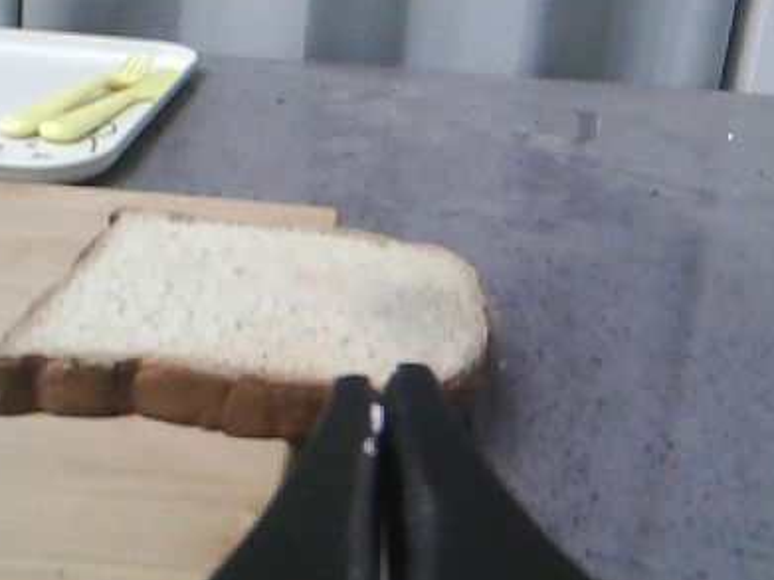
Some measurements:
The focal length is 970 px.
### How far do I need to slide sideways to line up with the top bread slice? Answer in a sentence.
For the fingers to line up with the top bread slice, the hand should shift 61 millimeters to the left.

### How far must you still advance to be level with the top bread slice? Answer in a sentence.
Along where the gripper points, the separation between its tips and the top bread slice is 160 millimeters.

